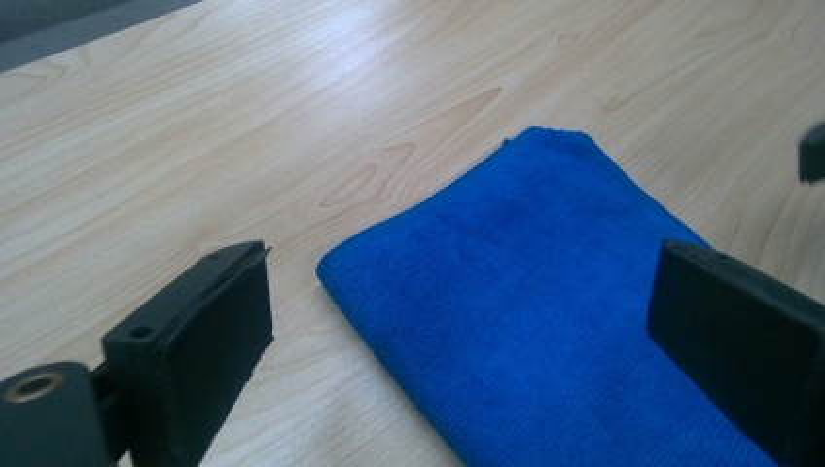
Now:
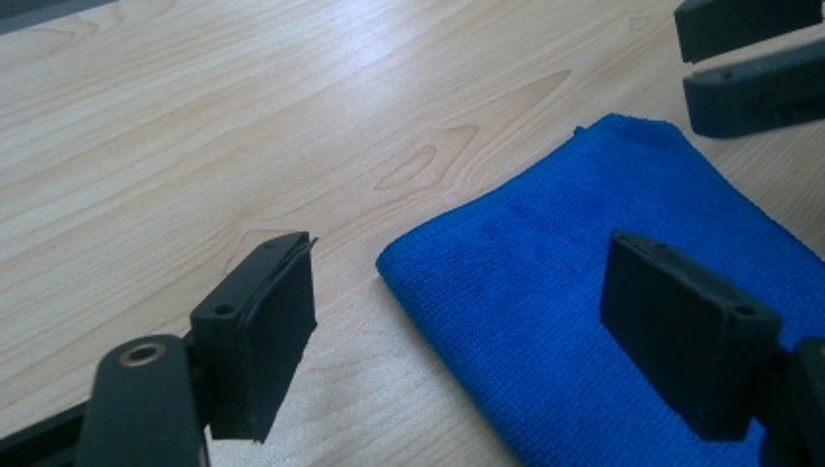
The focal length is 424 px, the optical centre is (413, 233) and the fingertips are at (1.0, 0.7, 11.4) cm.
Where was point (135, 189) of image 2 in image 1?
[103, 217]
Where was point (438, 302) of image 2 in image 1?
[366, 303]
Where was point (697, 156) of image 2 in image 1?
[608, 162]
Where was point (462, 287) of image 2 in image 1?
[387, 288]
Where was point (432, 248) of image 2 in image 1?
[362, 256]
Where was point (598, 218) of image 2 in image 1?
[516, 222]
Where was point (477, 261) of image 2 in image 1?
[403, 265]
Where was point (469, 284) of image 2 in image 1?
[394, 286]
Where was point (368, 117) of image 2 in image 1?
[315, 141]
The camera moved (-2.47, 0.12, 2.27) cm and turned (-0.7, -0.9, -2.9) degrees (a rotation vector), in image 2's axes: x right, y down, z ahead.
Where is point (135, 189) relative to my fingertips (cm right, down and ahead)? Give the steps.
Match in image 1: (103, 217)
Lens distortion: small
Corrected for the turn = (103, 217) rotated by (0.7, 0.9, 2.9) degrees = (114, 197)
Disparity in x = 114 − 135 = -21 px
Pixels from centre = 114 − 413 = -299 px
Depth = (focal length × move right − pixels from centre × move ahead) ÷ disparity = (424 × (-2.47) − (-299) × 2.27) ÷ (-21) = (-1047.28 − (-678.73)) ÷ (-21) = -368.55 ÷ (-21) = 17.6 cm
Right of the camera = (x − centre x) × depth ÷ focal length = (135 − 413) × 17.6 ÷ 424 = -11.5 cm
Down from the camera = (y − centre y) × depth ÷ focal length = (189 − 233) × 17.6 ÷ 424 = -1.8 cm
From the fingertips = (right, down, depth) − fingertips = (-11.5, -1.8, 17.6) − (1.0, 0.7, 11.4) = (-12.5, -2.5, 6.2) cm
If I closed now, would that point be between the fingertips? no
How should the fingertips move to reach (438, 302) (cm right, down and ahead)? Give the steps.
Match in image 1: (366, 303)
Lens distortion: small
Corrected for the turn = (366, 303) rotated by (0.7, 0.9, 2.9) degrees = (369, 295)
Disparity in x = 369 − 438 = -69 px
Pixels from centre = 369 − 413 = -44 px
Depth = (focal length × move right − pixels from centre × move ahead) ÷ disparity = (424 × (-2.47) − (-44) × 2.27) ÷ (-69) = (-1047.28 − (-99.88)) ÷ (-69) = -947.4 ÷ (-69) = 13.7 cm
Right of the camera = (x − centre x) × depth ÷ focal length = (438 − 413) × 13.7 ÷ 424 = 0.8 cm
Down from the camera = (y − centre y) × depth ÷ focal length = (302 − 233) × 13.7 ÷ 424 = 2.2 cm
From the fingertips = (right, down, depth) − fingertips = (0.8, 2.2, 13.7) − (1.0, 0.7, 11.4) = (-0.2, 1.5, 2.3) cm
If I closed now, would that point be between the fingertips? no
